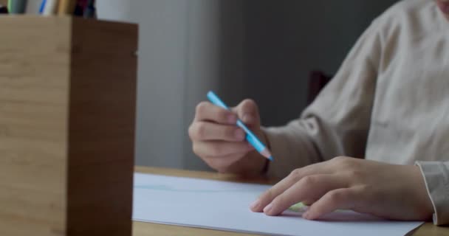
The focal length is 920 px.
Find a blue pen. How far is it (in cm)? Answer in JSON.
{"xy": [244, 127], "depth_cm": 94.6}
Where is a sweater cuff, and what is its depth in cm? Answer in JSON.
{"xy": [437, 188], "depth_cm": 79.2}
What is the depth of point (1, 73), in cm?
61.6
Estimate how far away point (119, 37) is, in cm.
61.7
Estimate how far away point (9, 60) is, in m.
0.61
